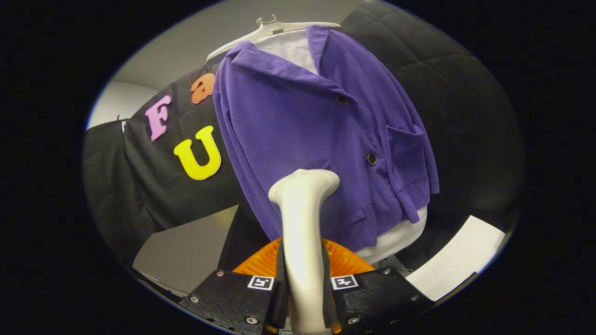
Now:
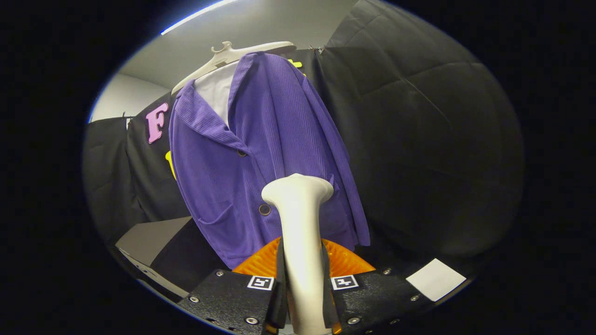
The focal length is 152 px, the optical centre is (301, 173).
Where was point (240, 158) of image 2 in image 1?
[345, 108]
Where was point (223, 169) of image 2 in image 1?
[323, 120]
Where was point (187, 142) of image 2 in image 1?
[260, 94]
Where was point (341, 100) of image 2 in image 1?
hidden
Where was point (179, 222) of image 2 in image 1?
[223, 215]
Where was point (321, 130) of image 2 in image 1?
[398, 91]
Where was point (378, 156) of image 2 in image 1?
hidden
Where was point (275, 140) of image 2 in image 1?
[374, 94]
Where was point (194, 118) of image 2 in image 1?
[272, 67]
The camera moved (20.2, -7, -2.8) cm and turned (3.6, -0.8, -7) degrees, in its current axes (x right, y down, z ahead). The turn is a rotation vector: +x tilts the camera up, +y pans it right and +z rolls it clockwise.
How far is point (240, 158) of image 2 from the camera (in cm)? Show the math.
Same point in image 1: (345, 108)
Lens distortion: too large to triangulate
Depth by eye ≈ 26.1 cm
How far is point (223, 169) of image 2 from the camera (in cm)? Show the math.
Same point in image 1: (323, 120)
Lens distortion: too large to triangulate
Depth by eye ≈ 27.0 cm
